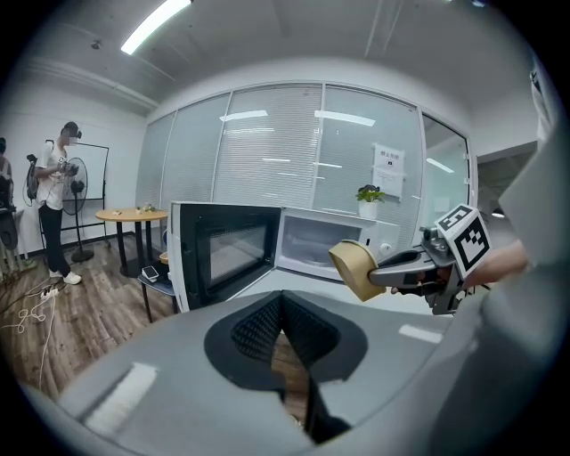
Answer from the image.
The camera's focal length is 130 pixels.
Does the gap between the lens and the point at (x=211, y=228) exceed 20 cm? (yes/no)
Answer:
yes
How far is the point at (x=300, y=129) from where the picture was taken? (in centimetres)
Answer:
The depth is 113.0 cm.
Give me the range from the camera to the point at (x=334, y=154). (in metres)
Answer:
1.094 m, roughly.
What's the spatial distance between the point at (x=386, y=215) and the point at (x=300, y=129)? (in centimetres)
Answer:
The distance is about 114.0 cm.
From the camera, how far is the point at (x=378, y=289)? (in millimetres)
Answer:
197 mm.
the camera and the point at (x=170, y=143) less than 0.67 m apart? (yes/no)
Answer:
no
